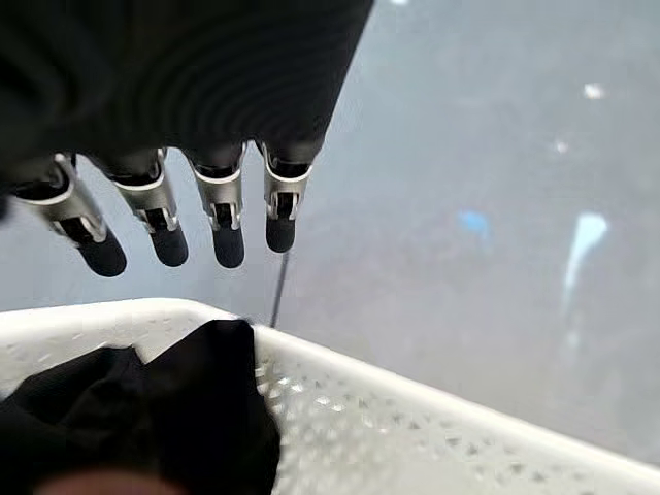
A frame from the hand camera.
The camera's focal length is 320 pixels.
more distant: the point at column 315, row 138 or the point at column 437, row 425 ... the point at column 437, row 425
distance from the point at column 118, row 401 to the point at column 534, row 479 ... 135 mm
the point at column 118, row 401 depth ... 105 mm
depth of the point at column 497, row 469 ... 107 mm
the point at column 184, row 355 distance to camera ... 116 mm
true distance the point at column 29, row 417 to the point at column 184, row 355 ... 44 mm
